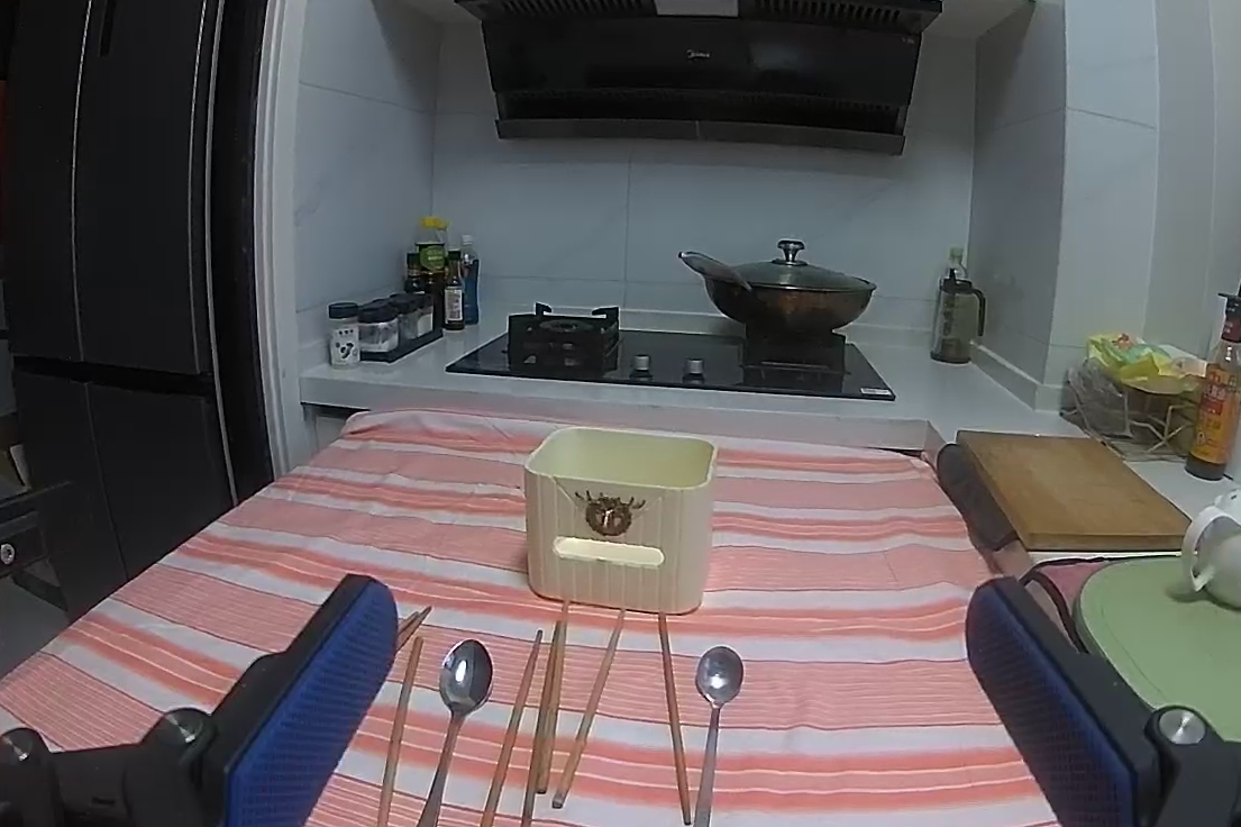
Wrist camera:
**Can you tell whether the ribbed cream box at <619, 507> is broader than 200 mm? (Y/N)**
N

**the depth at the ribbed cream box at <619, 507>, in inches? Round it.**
22 in

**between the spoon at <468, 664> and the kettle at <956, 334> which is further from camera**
the kettle

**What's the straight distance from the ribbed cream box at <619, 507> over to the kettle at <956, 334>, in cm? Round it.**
106 cm

